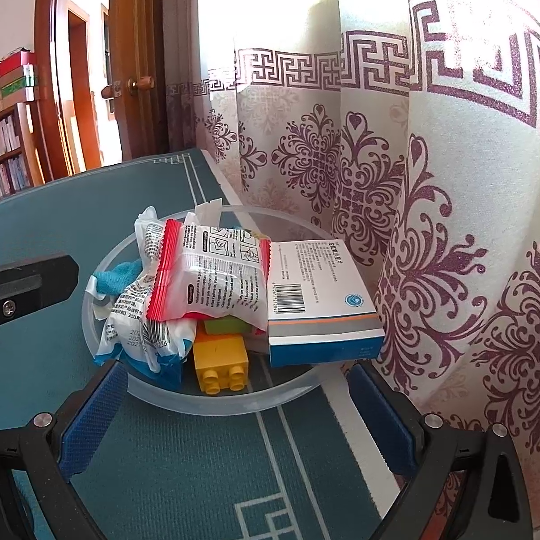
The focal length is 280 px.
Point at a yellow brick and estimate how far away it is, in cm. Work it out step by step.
Position in the image: (220, 362)
Edge pixels: (194, 361), (247, 352)
Span in the image = √((247 − 194)² + (361 − 352)²) = 54 px
Physical span ≈ 3.2 cm
Depth = focal length × physical span / span in the image = 280 × 3.2 / 54 = 16.6 cm
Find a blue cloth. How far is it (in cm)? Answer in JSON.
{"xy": [115, 281], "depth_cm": 19.3}
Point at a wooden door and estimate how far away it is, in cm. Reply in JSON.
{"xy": [138, 69], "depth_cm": 69.5}
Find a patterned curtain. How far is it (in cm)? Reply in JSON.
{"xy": [437, 194], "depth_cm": 8.1}
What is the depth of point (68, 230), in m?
0.349
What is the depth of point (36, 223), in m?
0.380
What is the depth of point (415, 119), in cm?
8.1
